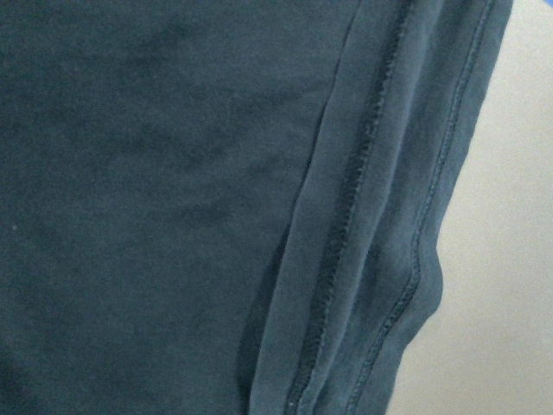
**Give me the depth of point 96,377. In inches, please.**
Roughly 5.6 in.

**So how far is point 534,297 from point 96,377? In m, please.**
Approximately 0.203 m.

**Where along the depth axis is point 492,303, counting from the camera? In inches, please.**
7.6 in, roughly.

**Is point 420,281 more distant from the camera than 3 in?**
yes

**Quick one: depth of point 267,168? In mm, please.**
I'd estimate 156 mm.

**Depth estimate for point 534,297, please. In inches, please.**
I'd estimate 7.9 in.

